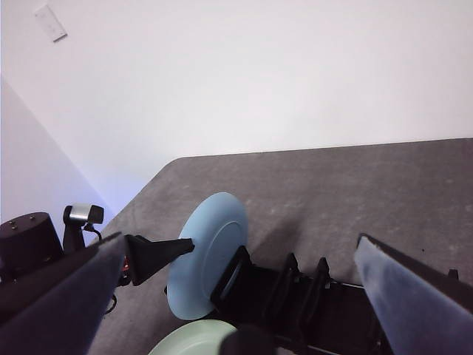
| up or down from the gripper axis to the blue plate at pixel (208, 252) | down |
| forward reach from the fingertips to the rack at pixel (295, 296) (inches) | 11 |
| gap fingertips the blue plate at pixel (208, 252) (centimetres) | 35 |
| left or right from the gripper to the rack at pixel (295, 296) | right |
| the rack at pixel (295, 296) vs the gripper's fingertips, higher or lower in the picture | lower |
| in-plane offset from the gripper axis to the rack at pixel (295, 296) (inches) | right: 3, down: 11 |
